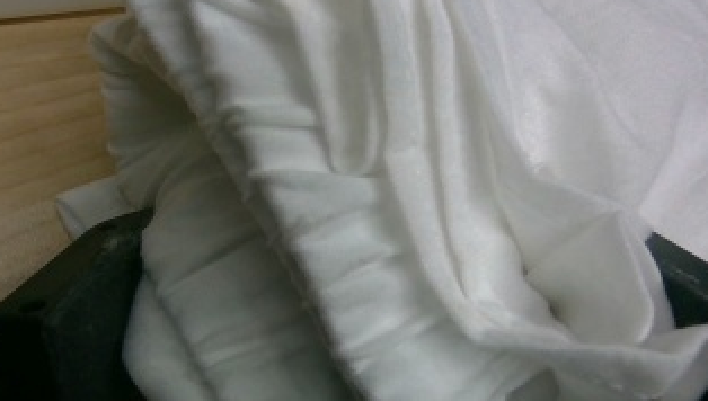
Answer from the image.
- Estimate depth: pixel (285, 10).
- 6.2cm.
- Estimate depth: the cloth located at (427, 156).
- 6.5cm.
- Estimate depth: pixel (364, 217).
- 6.2cm.
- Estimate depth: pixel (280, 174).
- 6.0cm.
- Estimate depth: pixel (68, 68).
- 11.1cm.
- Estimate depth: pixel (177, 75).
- 6.3cm.
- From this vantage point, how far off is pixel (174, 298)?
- 7.0cm.
